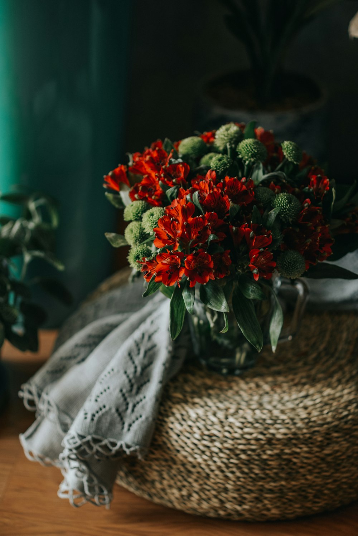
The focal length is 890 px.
Q1. how big is the glass vase lengthwise
Use feet. Leave out the unit.
A1. 0.6

Q2. If you measured the green leaf near (247,319) with a tape, what would you get along its longest side, in feet? Leave out the unit.
A2. 0.3

Q3. Which is nearer in depth, the plant pot near (271,117) or the green leaf near (247,319)?
A3. green leaf

Q4. Distance between the glass vase near (233,340) and the plant pot near (271,117) please
Use feet. Leave out the unit.
A4. 2.0

Q5. how long is the vase handle actually, not in the image
Use feet. Leave out the unit.
A5. 0.3

